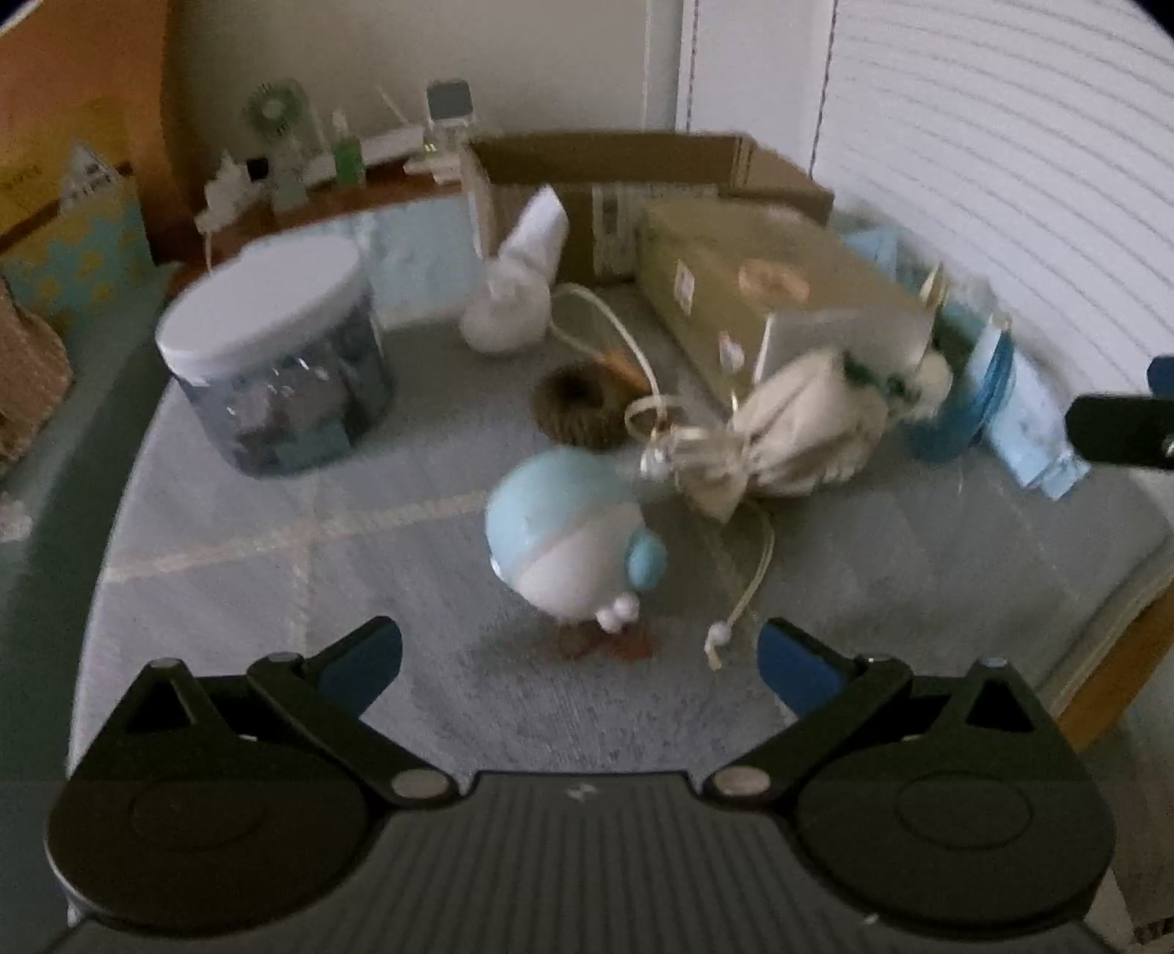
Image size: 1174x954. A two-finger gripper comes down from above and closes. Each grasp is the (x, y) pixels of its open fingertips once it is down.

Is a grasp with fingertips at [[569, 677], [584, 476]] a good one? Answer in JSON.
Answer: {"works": true}

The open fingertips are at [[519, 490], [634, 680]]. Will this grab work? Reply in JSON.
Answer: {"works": true}

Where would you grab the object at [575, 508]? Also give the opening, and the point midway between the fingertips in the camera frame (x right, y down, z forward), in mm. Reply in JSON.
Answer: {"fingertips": [[457, 575], [694, 569]], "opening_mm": 74, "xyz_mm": [-1, 25, 166]}

